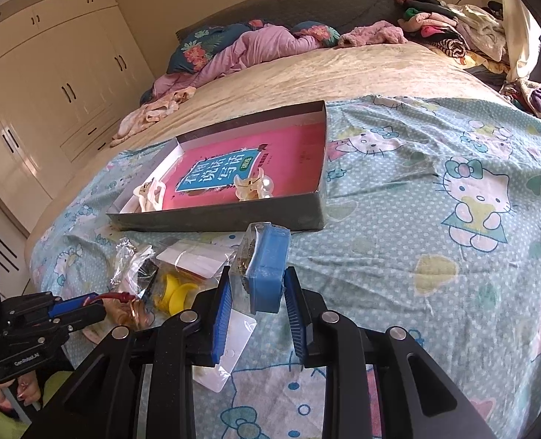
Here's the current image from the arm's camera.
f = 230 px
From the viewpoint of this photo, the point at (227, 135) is 39.2 centimetres away.
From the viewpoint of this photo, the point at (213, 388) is 12.6 centimetres away.
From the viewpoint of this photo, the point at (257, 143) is 34.6 centimetres away.
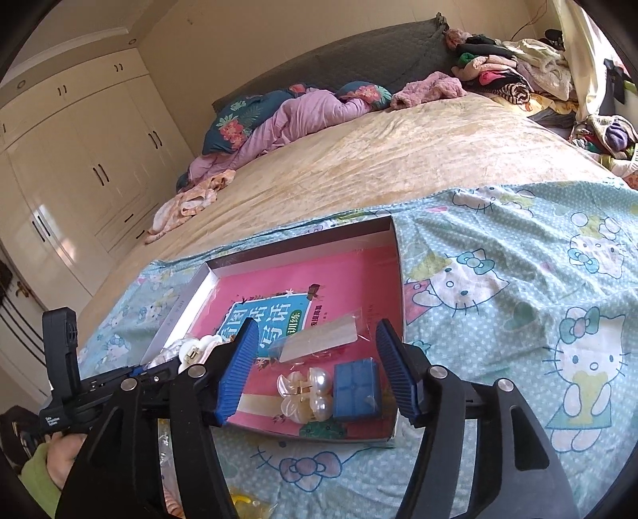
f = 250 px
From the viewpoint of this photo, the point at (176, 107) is 209.7 centimetres away.
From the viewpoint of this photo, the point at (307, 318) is 24.4 centimetres away.
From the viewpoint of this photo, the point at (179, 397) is 6.1 centimetres away.
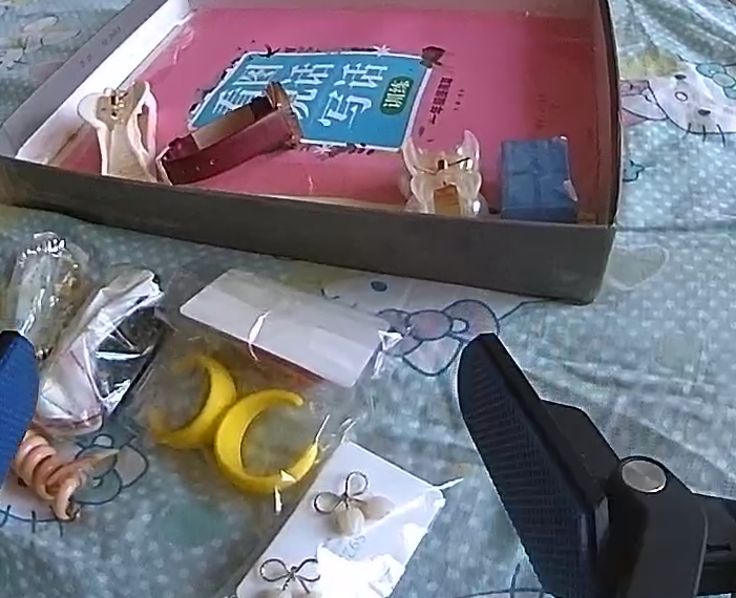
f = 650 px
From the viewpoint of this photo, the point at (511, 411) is 10.2 centimetres away.
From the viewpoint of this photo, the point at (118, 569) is 19.7 centimetres away.
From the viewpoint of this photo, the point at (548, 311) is 24.3 centimetres away.
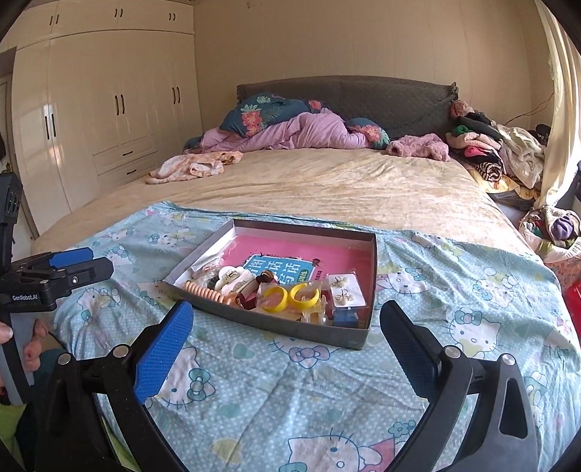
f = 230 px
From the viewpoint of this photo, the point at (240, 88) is 213.0 centimetres away.
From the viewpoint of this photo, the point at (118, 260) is 43.8 centimetres away.
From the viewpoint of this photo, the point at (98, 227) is 62.6 centimetres away.
